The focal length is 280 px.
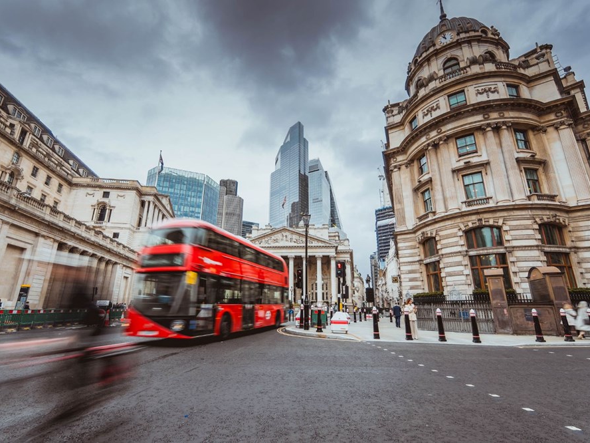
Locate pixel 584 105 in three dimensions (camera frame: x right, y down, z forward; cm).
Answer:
(2810, -1127, 2805)

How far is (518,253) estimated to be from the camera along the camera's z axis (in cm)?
1792

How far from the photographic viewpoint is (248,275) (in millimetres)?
13305

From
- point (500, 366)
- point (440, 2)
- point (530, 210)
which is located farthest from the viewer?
point (440, 2)

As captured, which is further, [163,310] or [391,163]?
[391,163]

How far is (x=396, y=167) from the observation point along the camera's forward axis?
88.8ft

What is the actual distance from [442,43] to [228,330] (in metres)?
30.8

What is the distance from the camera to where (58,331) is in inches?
521

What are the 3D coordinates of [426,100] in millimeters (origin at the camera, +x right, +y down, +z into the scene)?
(11405, -10516, 24682)

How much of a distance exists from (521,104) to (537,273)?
13925 millimetres

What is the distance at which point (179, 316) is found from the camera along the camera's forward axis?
889cm

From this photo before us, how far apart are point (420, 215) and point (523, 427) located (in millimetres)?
22310

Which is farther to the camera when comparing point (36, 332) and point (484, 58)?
point (484, 58)

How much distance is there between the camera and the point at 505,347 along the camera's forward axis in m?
9.94

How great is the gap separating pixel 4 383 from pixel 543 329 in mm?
18782

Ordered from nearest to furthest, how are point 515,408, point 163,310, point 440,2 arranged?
point 515,408 → point 163,310 → point 440,2

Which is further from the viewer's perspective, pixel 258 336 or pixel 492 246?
pixel 492 246

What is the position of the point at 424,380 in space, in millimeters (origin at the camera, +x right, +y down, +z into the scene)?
(2301, 2850, 5078)

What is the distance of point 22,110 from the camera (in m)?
33.9

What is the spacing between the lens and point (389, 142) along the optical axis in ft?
95.6

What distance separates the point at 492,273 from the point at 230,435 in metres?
15.9

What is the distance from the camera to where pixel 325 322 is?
20.3 meters

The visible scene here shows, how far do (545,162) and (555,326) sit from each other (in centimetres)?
1335
